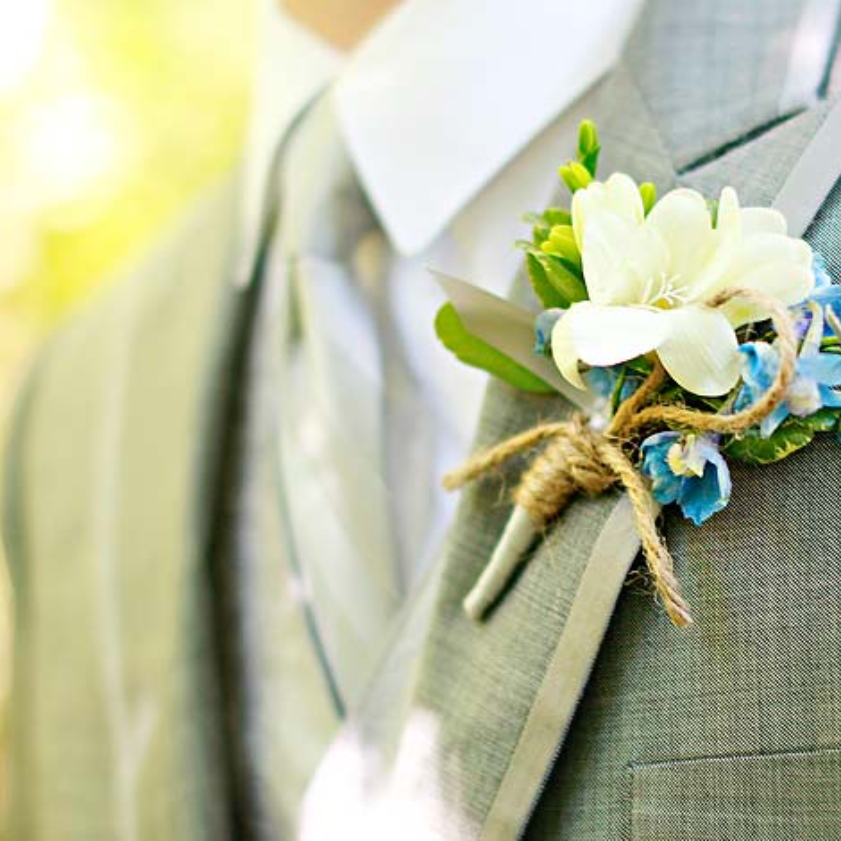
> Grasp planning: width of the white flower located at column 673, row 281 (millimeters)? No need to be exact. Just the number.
56
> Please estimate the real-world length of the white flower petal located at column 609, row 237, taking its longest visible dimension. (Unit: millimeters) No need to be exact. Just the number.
26
